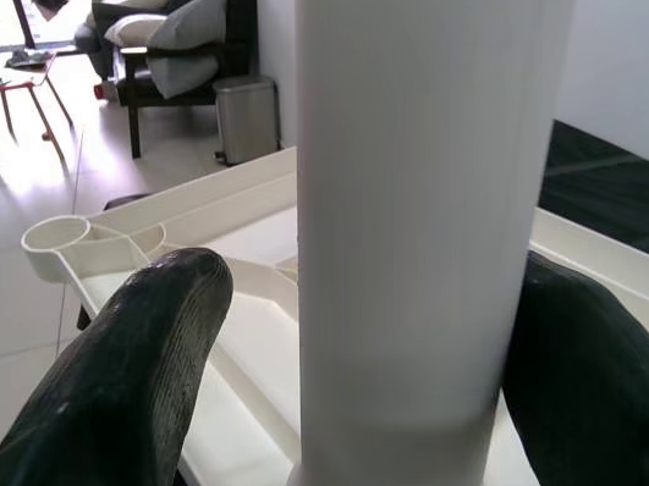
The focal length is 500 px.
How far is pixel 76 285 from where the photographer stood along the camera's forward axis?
27.2 cm

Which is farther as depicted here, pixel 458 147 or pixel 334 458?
pixel 334 458

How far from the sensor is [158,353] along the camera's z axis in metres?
0.063

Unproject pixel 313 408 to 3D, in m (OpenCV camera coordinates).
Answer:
(-0.002, 0.027, 0.081)

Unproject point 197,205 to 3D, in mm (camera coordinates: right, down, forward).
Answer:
(-98, -29, 378)

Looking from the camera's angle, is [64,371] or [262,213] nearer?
[64,371]

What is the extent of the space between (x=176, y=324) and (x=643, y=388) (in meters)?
0.060

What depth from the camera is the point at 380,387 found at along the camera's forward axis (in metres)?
0.072

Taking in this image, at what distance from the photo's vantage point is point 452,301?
2.61 inches

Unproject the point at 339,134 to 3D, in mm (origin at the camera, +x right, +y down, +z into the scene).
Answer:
(2, -13, 60)

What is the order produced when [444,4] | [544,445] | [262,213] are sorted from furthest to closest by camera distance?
1. [262,213]
2. [544,445]
3. [444,4]

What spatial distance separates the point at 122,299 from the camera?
0.224ft

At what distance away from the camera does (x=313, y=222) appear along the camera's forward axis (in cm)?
6.8

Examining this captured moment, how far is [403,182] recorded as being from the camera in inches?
2.38

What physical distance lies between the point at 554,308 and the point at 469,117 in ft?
0.111

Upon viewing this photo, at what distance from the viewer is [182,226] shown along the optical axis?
0.329m

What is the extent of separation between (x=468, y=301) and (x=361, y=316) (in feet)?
0.047

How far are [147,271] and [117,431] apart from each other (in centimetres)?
2.6

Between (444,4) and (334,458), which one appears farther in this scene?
(334,458)

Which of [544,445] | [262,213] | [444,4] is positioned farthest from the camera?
[262,213]

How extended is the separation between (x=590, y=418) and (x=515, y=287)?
0.019m

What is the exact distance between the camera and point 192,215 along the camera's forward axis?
331mm
